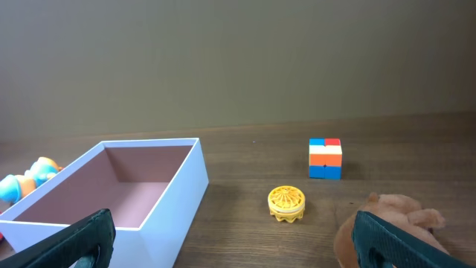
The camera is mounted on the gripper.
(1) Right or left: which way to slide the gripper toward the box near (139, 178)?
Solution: left
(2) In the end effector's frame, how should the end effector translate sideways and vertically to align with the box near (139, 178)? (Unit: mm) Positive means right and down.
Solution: -184, 195
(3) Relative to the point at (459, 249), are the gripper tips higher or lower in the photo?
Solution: higher
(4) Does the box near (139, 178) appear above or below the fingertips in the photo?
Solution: above
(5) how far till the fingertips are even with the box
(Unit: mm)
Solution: 306
